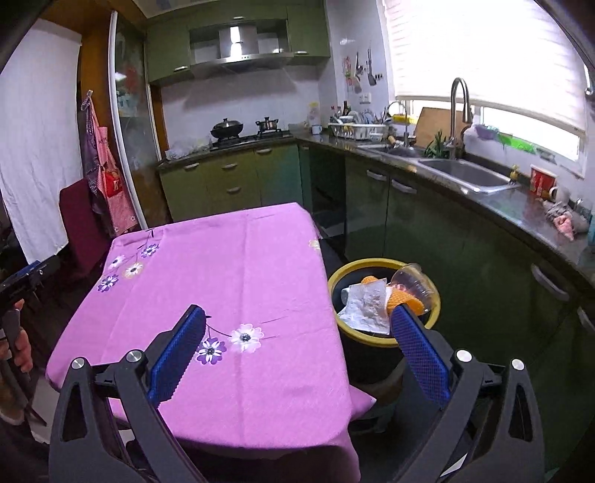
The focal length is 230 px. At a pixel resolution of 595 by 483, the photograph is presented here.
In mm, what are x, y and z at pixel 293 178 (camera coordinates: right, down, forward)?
(-19, -623, 2072)

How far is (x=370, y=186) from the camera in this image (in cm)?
101.7

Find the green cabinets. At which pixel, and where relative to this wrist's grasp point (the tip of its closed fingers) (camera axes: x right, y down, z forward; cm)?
(427,230), offset (46.5, -9.0, 58.7)

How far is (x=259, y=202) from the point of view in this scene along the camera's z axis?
6.925ft

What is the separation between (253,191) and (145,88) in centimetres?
151.8

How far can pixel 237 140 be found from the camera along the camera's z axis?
76.62 inches

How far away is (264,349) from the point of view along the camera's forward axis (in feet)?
0.964

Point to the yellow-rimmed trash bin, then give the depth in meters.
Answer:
[336, 277], 0.478 meters

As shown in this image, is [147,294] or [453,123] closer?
[147,294]

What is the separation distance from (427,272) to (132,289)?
0.928 meters

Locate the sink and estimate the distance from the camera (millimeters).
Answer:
(464, 172), 793 millimeters

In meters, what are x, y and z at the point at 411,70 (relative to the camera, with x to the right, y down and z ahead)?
(0.791, -1.205, 1.077)

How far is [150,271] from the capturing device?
1.567ft

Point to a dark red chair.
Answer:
(80, 226)

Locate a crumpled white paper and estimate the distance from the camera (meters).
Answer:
[366,306], 0.393 meters

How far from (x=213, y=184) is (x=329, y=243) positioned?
1.132 metres

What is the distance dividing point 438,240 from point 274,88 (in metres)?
2.270

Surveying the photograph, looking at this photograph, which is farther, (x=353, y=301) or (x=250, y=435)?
(x=353, y=301)

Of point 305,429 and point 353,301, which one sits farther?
point 353,301

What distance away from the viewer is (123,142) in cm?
109.2

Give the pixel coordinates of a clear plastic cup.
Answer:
(413, 282)

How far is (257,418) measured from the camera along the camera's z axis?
20.7 cm

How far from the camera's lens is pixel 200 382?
249mm
